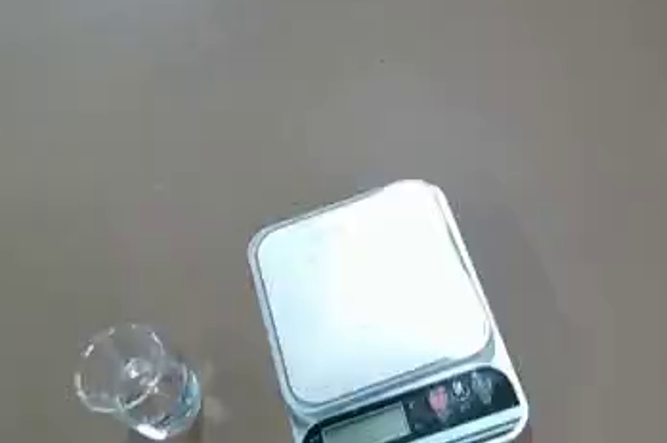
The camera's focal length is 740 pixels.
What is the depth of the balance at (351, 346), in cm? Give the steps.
Physical size ~ 14.4 cm
Edge pixels: (277, 372), (485, 300)
Size in pixels = sqrt((485 - 277)**2 + (372 - 300)**2) = 220 px
Distance = focal length * physical size / size in pixels = 740 * 14.4 / 220 = 48.4 cm
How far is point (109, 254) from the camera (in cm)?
59.1
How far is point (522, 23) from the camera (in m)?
0.665
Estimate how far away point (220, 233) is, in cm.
58.7
